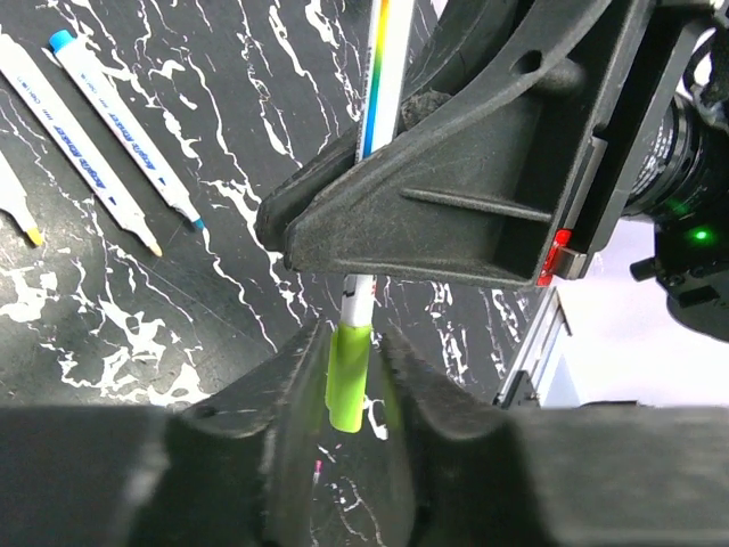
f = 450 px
Give the depth of the spot at pixel [174, 171] relative to the camera. (in m) Return JSON. Answer: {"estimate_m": 0.249}
What's the camera's distance to the spot at pixel [475, 343] (m)? Return JSON. Answer: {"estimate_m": 0.483}
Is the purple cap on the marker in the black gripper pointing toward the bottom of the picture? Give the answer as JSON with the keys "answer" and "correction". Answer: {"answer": "yes", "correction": "The cap does point toward the bottom, but it is bright green, not purple."}
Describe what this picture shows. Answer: A black robotic gripper holds a capped marker above a black table with white marble-like veins, with more markers lying nearby.
Please report the distance between the lens and the green cap near [349, 392]. (in m) Return JSON. Answer: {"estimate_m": 0.143}
What's the camera's distance to the spot at pixel [400, 170] (m)? Return JSON. Answer: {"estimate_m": 0.118}
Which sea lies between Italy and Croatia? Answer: The Adriatic Sea lies between Italy and Croatia.
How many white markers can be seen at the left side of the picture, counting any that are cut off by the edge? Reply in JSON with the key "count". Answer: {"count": 3}
